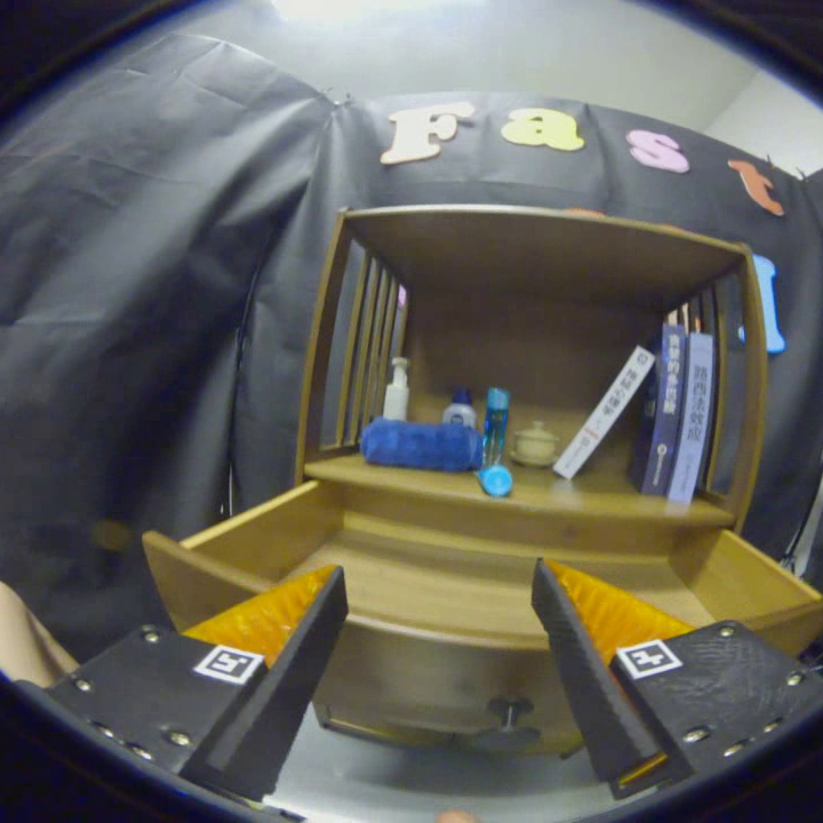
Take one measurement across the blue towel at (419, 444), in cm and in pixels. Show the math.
Physical size ≈ 16.3 cm
Edges: (361, 440), (481, 449)
Apparent size = √((481 − 361)² + (449 − 440)²) = 120 px
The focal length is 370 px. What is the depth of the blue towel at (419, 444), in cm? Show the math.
Depth = focal length × physical size ÷ apparent size = 370 × 16.3 ÷ 120 = 50.3 cm
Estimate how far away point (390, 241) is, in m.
0.501
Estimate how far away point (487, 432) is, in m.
0.645
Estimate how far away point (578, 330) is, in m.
0.688
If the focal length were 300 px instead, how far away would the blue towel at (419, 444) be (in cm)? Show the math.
Depth = focal length × physical size ÷ apparent size = 300 × 16.3 ÷ 120 = 40.8 cm
